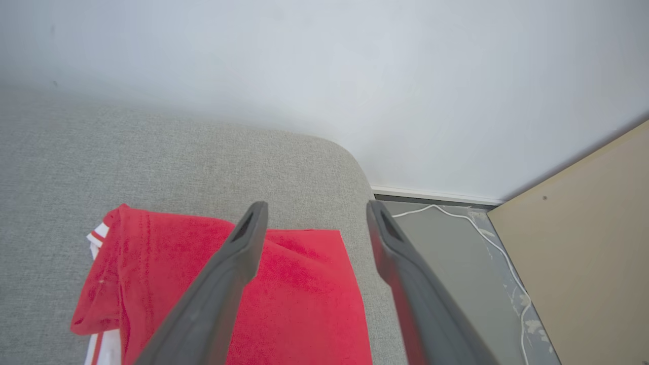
Need the closer of the tan board @ (583,243) and the spot at (464,85) to the camera. Answer in a sentence.
Answer:
Between the spot at (464,85) and the tan board @ (583,243), the nearer to the camera turns out to be the spot at (464,85).
Depth-wise, which is further back, the spot at (311,278) or the spot at (337,202)? Answer in a sentence.
Answer:
Ranking the spot at (311,278) and the spot at (337,202) by depth, the farther comes out as the spot at (337,202).
please estimate depth for the spot at (218,154)
Answer in a sentence.
Answer:
From the viewpoint of this photo, the spot at (218,154) is 29.1cm away.
What's the depth to the spot at (554,102)? Answer in a sentence.
Answer:
From where the picture was taken, the spot at (554,102) is about 51.8cm away.
I want to know how far the spot at (414,99) is from the camera. Answer in a sentence.
Answer:
Relative to the camera, the spot at (414,99) sits at a depth of 46.5cm.
how far the spot at (464,85) from the spot at (311,278)
Answer in a sentence.
Answer:
The straight-line distance between the spot at (464,85) and the spot at (311,278) is 44.3cm.
Where along the depth axis is the spot at (422,28), counting from the camera? Answer in a sentence.
Answer:
The camera sees the spot at (422,28) at a depth of 36.0cm.
Can you measure the spot at (218,154) to the spot at (554,102)? Answer in a sentence.
Answer:
Between the spot at (218,154) and the spot at (554,102), the distance is 67.6cm.
